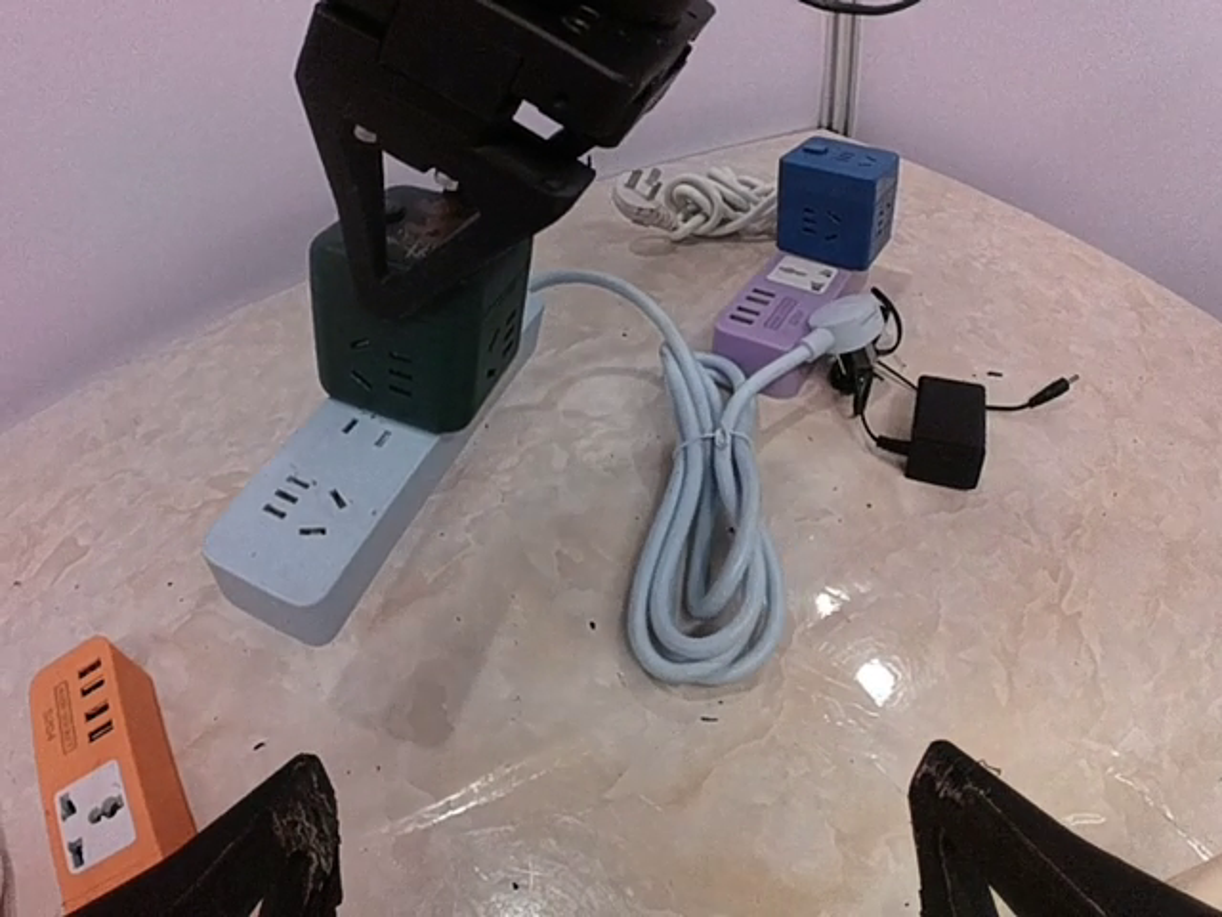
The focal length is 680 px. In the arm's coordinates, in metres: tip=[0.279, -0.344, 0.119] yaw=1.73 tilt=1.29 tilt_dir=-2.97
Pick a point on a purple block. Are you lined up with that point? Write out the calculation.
Purple block: pixel (760, 325)
Spot straight below the gripper: (637, 910)
Gap right in the picture ≈ 0.074 m
Gap up in the picture ≈ 0.257 m
Picture right, in the arm's axes = (cos(yaw), sin(yaw)) = (cos(1.73), sin(1.73)) = (-0.159, 0.987)
Picture up, in the arm's axes = (-sin(yaw), cos(yaw)) = (-0.987, -0.159)
Move = gap right * picture right + gap up * picture up = 0.074 * (-0.159, 0.987) + 0.257 * (-0.987, -0.159) = (-0.265, 0.032) m
Goal = tip + move = (0.279, -0.344) + (-0.265, 0.032) = (0.014, -0.312) m
Distance to move = sqrt((-0.265)^2 + 0.032^2) = 0.267 m
Lined up (within 0.02 m)? 0.267 >= 0.02, so no
